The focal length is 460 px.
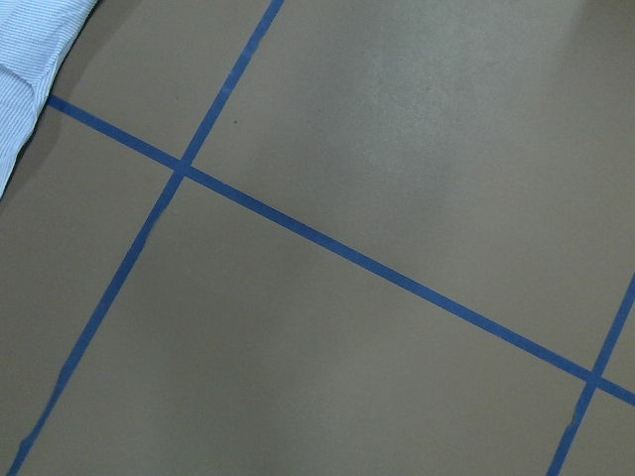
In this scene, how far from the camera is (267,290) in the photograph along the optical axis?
388mm

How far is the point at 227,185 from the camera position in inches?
15.46

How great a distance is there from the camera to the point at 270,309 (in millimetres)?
387

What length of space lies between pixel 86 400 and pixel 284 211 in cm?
22.2

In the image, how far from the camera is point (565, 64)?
0.42 m

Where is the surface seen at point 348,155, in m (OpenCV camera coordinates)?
(0.026, -0.071, 0.400)

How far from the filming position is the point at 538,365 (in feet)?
1.30

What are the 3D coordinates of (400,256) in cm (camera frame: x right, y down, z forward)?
(7.0, 1.7, 39.6)

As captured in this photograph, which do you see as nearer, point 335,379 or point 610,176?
point 335,379

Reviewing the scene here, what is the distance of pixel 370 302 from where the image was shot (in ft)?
1.28

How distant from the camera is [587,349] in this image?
39.9 cm

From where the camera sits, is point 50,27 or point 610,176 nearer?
point 50,27

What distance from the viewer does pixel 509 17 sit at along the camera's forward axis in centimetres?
41.9

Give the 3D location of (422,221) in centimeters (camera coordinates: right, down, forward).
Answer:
(9.0, -1.3, 39.9)

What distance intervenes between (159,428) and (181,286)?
0.12m

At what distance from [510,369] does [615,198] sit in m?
0.18

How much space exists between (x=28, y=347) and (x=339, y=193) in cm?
28.6

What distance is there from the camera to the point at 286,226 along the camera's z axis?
393 millimetres

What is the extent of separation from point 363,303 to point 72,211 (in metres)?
0.26

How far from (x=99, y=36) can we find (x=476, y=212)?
0.36m
